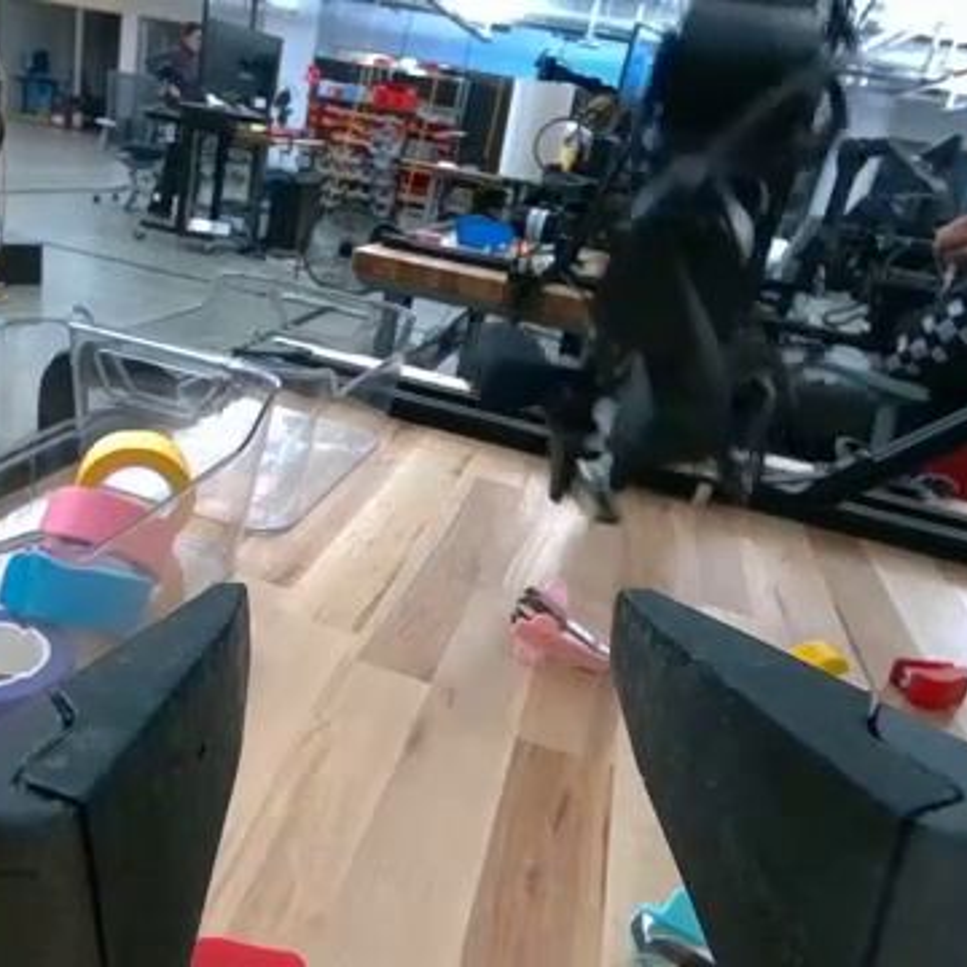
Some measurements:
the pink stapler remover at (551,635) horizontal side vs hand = right
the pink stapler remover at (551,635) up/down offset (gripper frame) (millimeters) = down by 172
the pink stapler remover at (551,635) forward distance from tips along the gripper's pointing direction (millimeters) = 308
